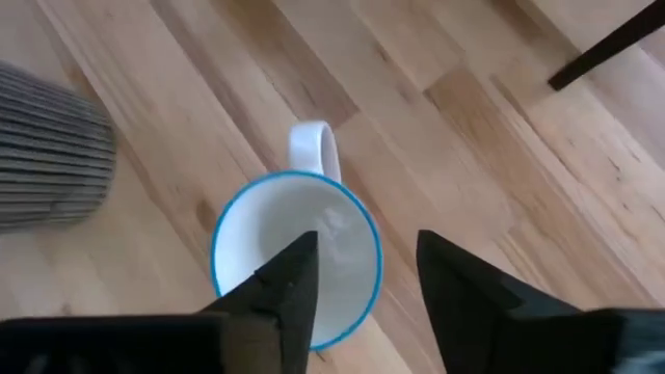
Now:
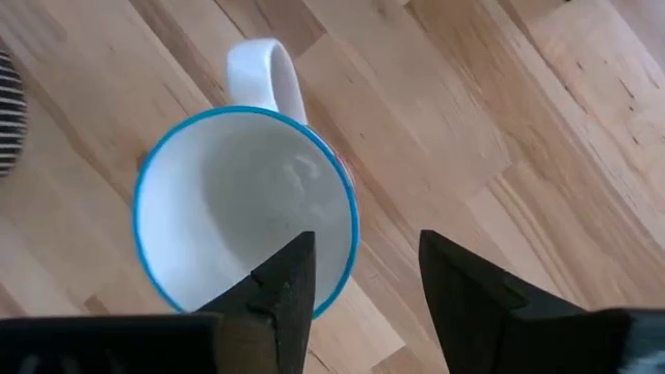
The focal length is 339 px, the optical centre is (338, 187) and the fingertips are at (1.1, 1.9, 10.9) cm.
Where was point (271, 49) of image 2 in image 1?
[321, 129]
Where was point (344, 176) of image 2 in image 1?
[373, 227]
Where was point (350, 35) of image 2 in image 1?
[378, 114]
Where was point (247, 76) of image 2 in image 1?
[304, 149]
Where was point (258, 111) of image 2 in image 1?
[310, 175]
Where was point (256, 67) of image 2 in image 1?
[310, 143]
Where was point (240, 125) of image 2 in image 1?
[297, 185]
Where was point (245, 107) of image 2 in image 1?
[302, 172]
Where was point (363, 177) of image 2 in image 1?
[387, 232]
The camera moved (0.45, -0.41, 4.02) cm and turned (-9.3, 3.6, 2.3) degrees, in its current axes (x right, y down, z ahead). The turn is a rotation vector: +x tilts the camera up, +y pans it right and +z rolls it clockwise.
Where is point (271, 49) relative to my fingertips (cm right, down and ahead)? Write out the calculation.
Same point in image 1: (321, 129)
Lens distortion: small
Corrected for the turn = (321, 129) rotated by (9.3, -3.6, -2.3) degrees = (295, 71)
Parallax in x = 295 − 271 = 24 px
Pixels from centre = 295 − 338 = -43 px
Depth = (focal length × move right − pixels from centre × move ahead) / parallax = (339 × 0.45 − (-43) × 4.02) / 24 = (152.55 − (-172.86)) / 24 = 325.41 / 24 = 13.6 cm
Right of the camera = (x − centre x) × depth / focal length = (271 − 338) × 13.6 / 339 = -2.7 cm
Down from the camera = (y − centre y) × depth / focal length = (49 − 187) × 13.6 / 339 = -5.5 cm
From the fingertips = (right, down, depth) − fingertips = (-2.7, -5.5, 13.6) − (1.1, 1.9, 10.9) = (-3.8, -7.4, 2.7) cm
Between the fingers? no
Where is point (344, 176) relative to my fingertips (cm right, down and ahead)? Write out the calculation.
Same point in image 1: (373, 227)
Lens distortion: small
Corrected for the turn = (373, 227) rotated by (9.3, -3.6, -2.3) degrees = (352, 171)
Parallax in x = 352 − 344 = 8 px, too small to triangulate
Depth ≈ 11.6 cm
Right of the camera = (x − centre x) × depth / focal length = (344 − 338) × 11.6 / 339 = 0.2 cm
Down from the camera = (y − centre y) × depth / focal length = (176 − 187) × 11.6 / 339 = -0.4 cm
From the fingertips = (right, down, depth) − fingertips = (0.2, -0.4, 11.6) − (1.1, 1.9, 10.9) = (-0.9, -2.3, 0.7) cm
Between the fingers? no
